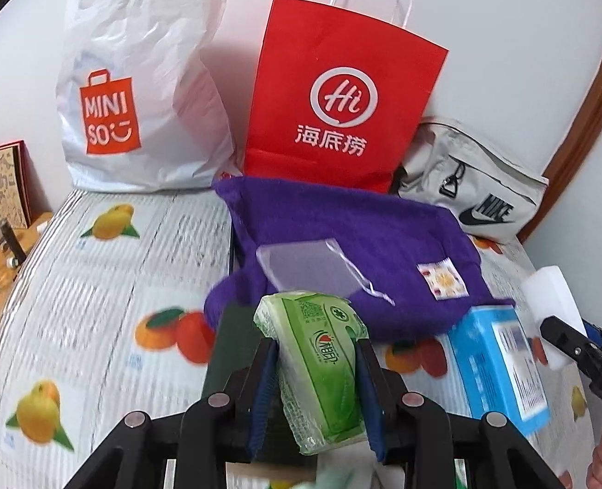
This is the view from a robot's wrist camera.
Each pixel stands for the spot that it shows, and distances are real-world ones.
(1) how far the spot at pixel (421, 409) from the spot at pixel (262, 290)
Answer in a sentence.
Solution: I get 22.3 cm.
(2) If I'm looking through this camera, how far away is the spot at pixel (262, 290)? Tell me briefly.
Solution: About 27.5 cm.
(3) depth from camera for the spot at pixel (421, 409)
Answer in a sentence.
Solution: It's about 6.3 cm away.
